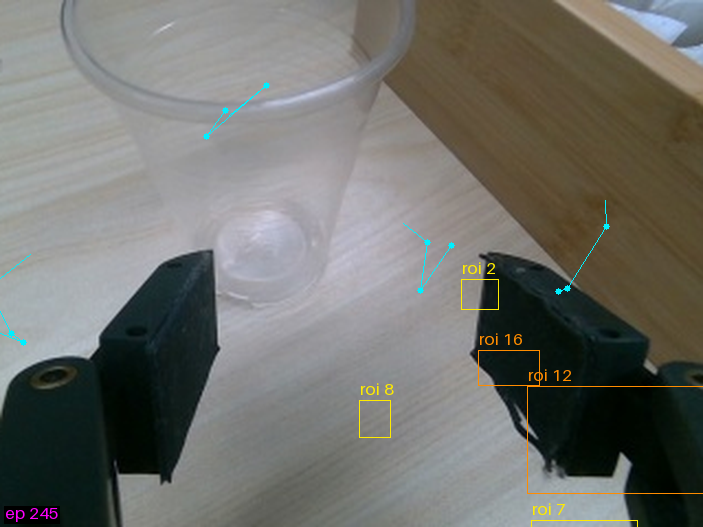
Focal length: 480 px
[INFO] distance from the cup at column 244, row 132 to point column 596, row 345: 6 centimeters
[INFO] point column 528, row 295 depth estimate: 9 centimeters
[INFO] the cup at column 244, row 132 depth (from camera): 8 centimeters
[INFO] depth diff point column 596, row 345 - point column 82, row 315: -8 centimeters
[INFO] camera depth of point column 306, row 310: 16 centimeters
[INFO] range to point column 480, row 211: 19 centimeters
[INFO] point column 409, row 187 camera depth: 20 centimeters
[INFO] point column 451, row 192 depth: 20 centimeters
